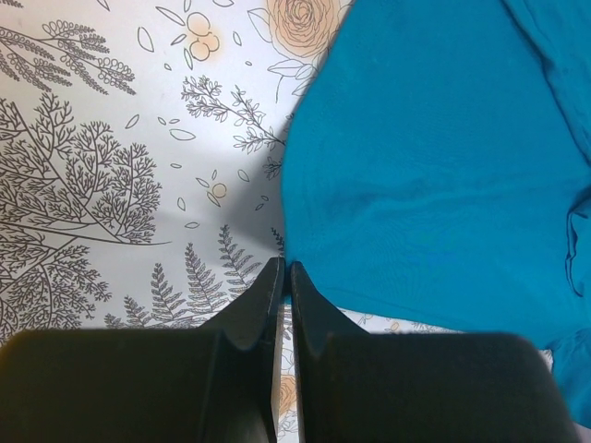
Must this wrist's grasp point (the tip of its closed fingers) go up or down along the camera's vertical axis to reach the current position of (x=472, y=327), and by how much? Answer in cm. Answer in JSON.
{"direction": "down", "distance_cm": 8.0}

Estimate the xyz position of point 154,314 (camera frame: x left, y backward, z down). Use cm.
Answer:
(6.8, -18.2, 4.5)

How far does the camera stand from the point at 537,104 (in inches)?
11.33

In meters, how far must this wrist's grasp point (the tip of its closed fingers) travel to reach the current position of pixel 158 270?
0.067

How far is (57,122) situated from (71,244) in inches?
1.96

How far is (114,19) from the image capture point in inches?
5.20

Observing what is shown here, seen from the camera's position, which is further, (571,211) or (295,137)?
(571,211)

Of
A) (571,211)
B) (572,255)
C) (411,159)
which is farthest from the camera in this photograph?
(572,255)

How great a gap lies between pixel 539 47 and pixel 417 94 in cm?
11.5

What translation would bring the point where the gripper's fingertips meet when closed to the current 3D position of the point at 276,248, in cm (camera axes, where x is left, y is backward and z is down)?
(0.5, -5.8, -0.4)

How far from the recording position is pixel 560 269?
16.33 inches

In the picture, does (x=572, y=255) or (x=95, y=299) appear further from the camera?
(x=572, y=255)

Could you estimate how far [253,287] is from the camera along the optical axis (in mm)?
108

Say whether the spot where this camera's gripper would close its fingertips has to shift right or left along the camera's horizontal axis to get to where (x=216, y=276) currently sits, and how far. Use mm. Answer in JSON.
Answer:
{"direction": "left", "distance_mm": 37}

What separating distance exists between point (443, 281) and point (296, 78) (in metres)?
0.217

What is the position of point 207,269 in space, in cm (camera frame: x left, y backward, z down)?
(4.2, -18.9, 2.3)

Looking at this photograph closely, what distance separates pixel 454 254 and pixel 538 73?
152 mm

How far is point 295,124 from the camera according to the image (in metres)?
0.183

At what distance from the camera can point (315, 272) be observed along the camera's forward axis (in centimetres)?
22.2

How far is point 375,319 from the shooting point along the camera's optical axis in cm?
27.9

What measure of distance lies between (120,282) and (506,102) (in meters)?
0.286

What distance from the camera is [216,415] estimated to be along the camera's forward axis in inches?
1.39

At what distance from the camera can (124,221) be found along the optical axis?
0.522 ft

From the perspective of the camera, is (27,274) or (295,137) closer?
(27,274)

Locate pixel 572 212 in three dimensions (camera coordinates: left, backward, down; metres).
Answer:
(-0.306, -0.384, -0.013)

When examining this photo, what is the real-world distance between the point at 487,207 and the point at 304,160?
7.61 inches

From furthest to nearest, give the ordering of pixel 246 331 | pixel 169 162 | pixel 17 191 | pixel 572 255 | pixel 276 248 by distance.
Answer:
1. pixel 572 255
2. pixel 276 248
3. pixel 169 162
4. pixel 17 191
5. pixel 246 331
